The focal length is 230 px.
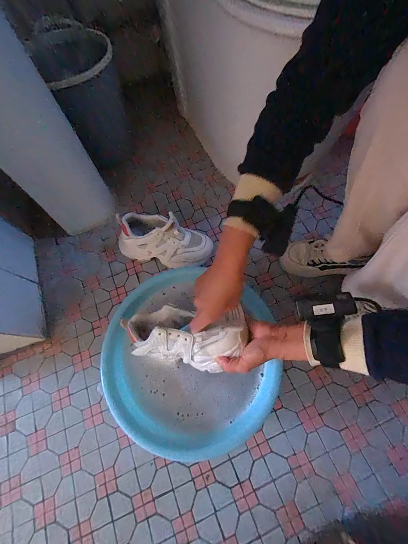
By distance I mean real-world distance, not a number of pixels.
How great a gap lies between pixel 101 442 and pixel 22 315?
343 mm

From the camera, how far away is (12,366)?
1.793ft

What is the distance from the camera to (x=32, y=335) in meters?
0.54

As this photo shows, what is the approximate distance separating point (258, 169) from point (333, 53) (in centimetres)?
12.8

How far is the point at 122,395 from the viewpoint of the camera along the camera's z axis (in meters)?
0.43

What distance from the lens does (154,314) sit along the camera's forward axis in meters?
0.47

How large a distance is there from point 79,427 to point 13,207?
521 mm

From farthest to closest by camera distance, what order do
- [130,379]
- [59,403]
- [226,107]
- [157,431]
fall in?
[226,107] → [59,403] → [130,379] → [157,431]

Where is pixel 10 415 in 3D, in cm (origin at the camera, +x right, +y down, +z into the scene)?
(-43.5, 32.2, 51.0)

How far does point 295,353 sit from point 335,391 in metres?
0.29

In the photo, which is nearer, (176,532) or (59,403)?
(176,532)

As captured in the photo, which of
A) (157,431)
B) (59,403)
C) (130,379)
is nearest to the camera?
(157,431)

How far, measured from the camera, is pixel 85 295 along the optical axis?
1.968ft

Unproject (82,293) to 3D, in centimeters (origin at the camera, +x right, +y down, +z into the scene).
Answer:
(-32.3, 5.6, 60.1)

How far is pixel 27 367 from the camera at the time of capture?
544 millimetres

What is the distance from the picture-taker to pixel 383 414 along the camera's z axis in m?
0.48

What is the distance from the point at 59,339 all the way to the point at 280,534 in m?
0.60

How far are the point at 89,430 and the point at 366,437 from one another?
22.97 inches

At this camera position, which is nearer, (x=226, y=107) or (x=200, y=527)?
(x=200, y=527)

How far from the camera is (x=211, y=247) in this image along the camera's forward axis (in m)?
0.58

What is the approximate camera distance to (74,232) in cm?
65.5

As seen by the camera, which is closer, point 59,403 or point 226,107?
point 59,403

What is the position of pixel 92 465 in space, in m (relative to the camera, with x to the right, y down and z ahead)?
(-0.231, 0.400, 0.469)
